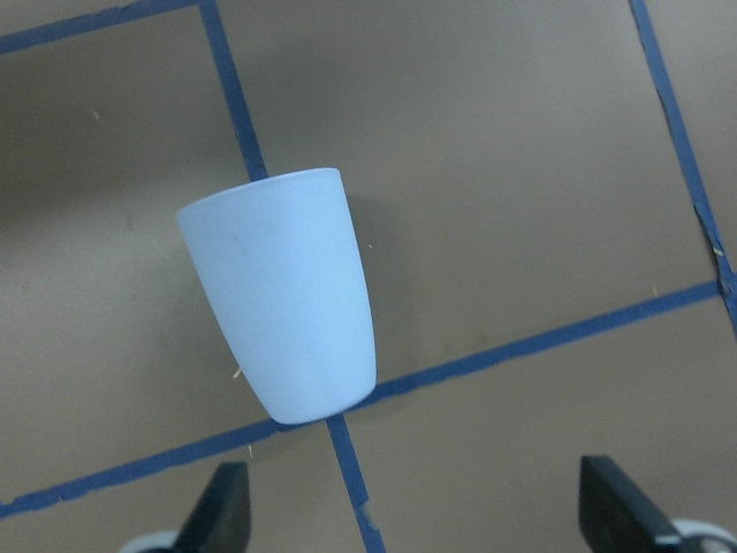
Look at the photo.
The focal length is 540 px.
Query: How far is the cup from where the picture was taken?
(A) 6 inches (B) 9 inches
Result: (B) 9 inches
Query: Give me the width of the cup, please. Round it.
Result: 3 inches
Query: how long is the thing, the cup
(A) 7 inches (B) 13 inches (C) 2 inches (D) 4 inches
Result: (D) 4 inches
